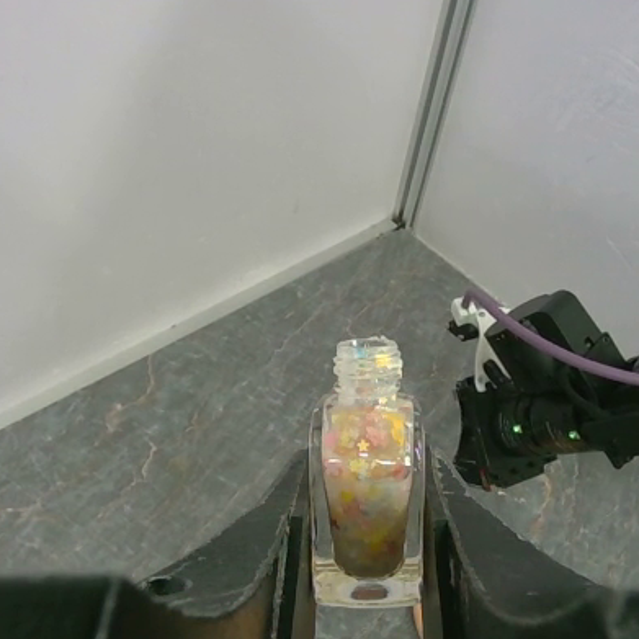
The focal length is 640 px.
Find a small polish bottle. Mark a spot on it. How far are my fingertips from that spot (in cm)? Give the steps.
Where the fingertips would meet: pixel (373, 463), depth ≈ 14.9 cm
Small polish bottle: pixel (365, 430), depth ≈ 11.2 cm
Forward = object depth − fingertip depth = 11.2 − 14.9 = -3.7 cm
Right of the fingertips ≈ -0.1 cm
Down from the fingertips ≈ -1.0 cm
Straight-line distance = √(forward² + right² + down²) = √((-3.7)² + (-0.1)² + (-1.0)²) = 3.8 cm
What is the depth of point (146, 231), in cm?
64.8
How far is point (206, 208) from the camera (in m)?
0.689
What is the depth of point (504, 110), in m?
0.791
